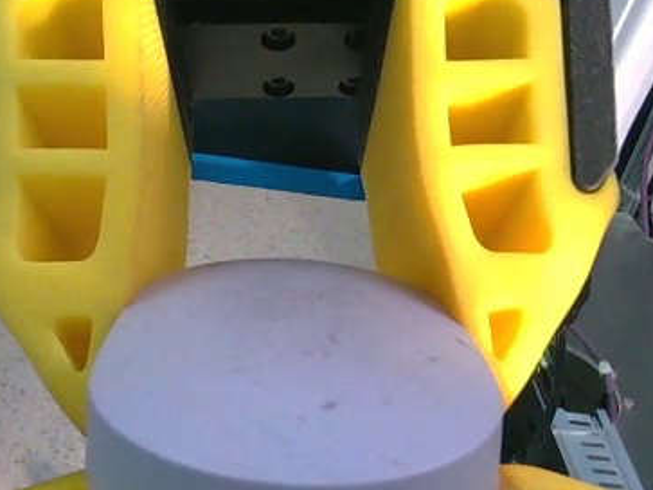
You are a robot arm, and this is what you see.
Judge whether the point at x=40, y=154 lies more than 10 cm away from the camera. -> nope
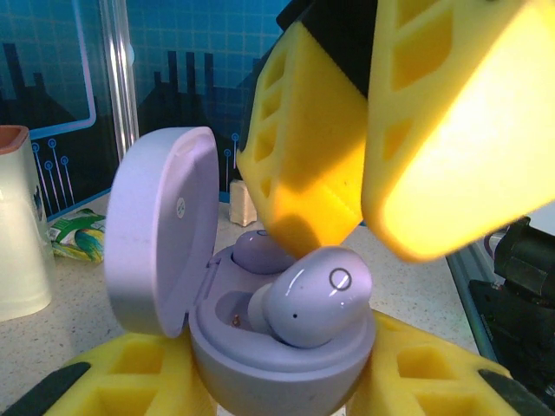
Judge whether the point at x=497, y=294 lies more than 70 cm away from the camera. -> nope
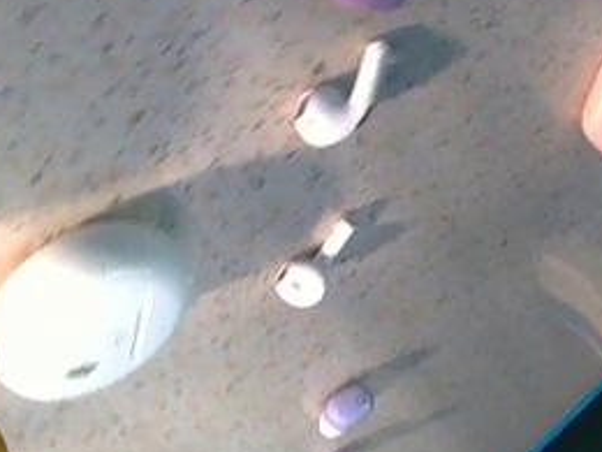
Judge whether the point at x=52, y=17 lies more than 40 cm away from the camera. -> nope
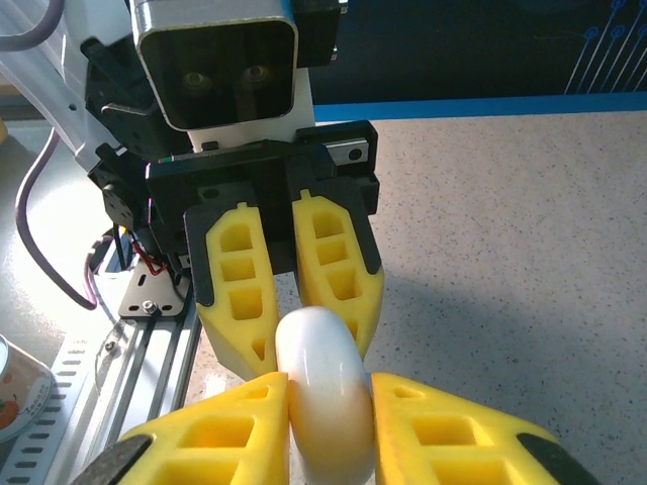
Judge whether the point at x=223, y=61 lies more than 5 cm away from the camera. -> yep
